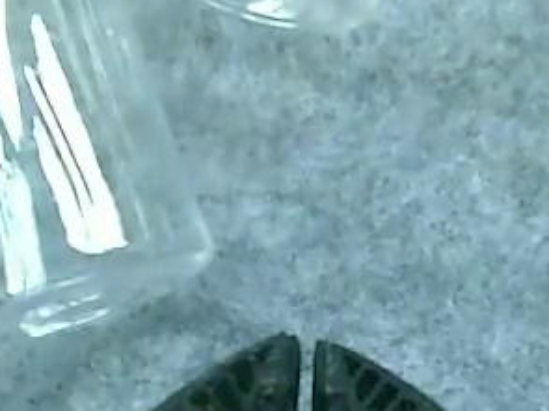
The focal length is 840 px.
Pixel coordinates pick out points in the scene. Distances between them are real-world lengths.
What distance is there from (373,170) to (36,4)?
0.066 meters

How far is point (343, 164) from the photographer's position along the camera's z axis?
0.140m

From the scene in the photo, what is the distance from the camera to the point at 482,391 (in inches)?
5.18

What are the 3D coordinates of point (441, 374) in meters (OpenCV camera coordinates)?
(0.027, 0.027, 0.133)

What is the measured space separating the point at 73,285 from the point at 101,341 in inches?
0.41

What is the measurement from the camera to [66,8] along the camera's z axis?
0.151 meters

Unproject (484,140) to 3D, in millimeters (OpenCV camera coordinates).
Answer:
(35, -11, 137)

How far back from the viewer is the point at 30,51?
0.151m

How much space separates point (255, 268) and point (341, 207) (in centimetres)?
1.7

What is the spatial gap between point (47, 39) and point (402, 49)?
62mm

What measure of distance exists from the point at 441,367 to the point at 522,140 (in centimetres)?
4.0

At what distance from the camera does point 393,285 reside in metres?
0.136

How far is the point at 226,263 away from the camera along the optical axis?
0.141 m

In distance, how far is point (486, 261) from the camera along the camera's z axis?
13.4cm

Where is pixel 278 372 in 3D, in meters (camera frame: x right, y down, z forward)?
(0.001, 0.023, 0.117)

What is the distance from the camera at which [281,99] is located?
0.143 m

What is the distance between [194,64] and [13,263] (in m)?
0.045

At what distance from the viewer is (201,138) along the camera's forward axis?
144mm
